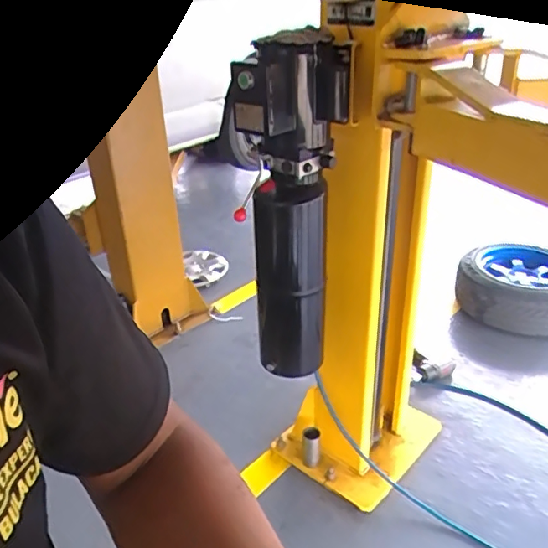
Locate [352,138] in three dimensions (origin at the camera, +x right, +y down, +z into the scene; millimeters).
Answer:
(193, -333, 1316)

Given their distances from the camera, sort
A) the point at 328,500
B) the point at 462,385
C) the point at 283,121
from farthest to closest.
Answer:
1. the point at 462,385
2. the point at 328,500
3. the point at 283,121

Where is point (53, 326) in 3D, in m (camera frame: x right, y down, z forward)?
(-0.106, 0.025, 0.258)

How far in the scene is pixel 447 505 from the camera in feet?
5.11

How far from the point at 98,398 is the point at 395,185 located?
114.2cm

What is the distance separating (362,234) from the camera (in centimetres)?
140.5

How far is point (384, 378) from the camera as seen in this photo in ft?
5.59

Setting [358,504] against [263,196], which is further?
[358,504]

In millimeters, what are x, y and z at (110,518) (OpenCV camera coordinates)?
(-115, 172, 377)

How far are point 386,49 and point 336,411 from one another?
1.03m

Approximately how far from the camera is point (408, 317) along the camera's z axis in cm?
166.3

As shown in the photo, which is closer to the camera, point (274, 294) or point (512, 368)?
point (274, 294)

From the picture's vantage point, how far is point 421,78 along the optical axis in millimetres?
1067

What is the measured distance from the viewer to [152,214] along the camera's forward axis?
2.11m

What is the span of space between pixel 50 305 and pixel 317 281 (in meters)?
1.05

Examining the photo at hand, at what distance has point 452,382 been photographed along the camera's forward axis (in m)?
2.01

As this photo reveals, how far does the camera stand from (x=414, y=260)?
158.1 centimetres

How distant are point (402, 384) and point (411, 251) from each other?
1.565 ft

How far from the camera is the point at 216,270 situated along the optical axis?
8.817ft

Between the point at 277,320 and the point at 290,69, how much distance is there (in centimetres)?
56.3

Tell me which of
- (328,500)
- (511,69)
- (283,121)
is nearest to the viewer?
(283,121)

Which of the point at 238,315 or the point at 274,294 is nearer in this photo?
the point at 274,294

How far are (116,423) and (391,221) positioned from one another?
3.857 ft
